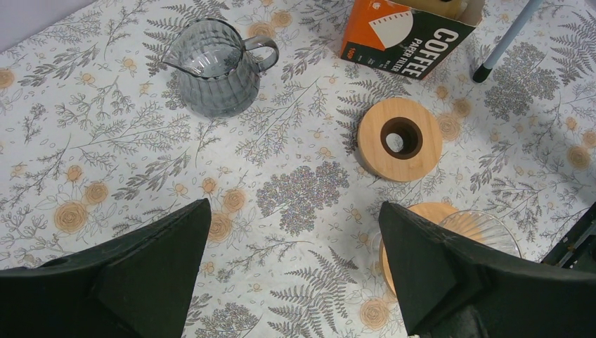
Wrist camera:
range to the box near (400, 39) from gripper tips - 33 centimetres
